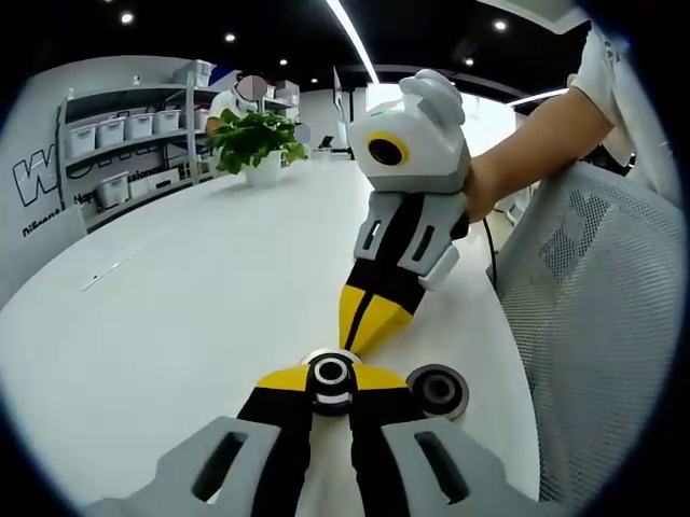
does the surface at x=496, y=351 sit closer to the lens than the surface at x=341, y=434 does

no

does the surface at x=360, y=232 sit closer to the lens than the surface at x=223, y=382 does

no

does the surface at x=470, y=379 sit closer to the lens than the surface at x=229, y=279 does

yes

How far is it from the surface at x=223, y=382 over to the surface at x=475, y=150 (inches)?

~221.2 inches

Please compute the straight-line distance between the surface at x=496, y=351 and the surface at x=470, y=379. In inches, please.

~1.6 inches

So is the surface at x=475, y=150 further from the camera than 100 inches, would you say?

yes

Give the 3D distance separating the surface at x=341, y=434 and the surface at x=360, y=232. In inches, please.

~5.8 inches

